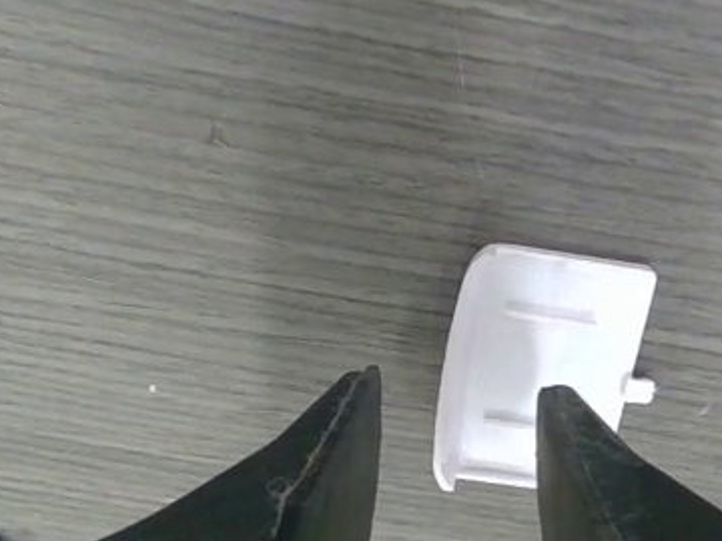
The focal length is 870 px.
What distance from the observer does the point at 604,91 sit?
14.3cm

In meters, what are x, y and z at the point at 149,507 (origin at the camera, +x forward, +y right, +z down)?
(0.182, -0.043, 0.049)

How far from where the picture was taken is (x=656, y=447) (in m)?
0.17

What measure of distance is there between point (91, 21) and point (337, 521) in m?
0.09

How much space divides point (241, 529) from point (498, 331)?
8.2 centimetres

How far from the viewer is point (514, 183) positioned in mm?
150

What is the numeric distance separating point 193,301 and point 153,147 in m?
0.03

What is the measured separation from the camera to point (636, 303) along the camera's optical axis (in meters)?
0.15

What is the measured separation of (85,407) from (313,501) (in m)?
0.10

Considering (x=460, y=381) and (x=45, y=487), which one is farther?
(x=45, y=487)

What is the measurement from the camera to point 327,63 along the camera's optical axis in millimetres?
147

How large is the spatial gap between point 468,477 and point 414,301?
0.04m

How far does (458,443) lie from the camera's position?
0.547ft

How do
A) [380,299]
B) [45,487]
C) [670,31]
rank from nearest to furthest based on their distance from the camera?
[670,31]
[380,299]
[45,487]

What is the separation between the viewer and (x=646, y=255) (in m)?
0.15

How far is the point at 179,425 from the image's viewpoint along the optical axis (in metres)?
0.17

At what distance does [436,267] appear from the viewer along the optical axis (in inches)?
6.18

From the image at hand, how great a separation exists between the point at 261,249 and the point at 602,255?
6.1 centimetres

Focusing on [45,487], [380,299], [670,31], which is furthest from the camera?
[45,487]

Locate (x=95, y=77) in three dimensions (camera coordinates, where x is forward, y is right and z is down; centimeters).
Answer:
(15.2, -4.3, -3.2)

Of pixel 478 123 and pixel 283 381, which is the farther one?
pixel 283 381

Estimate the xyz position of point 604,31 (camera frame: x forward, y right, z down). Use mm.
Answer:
(139, 40, -39)
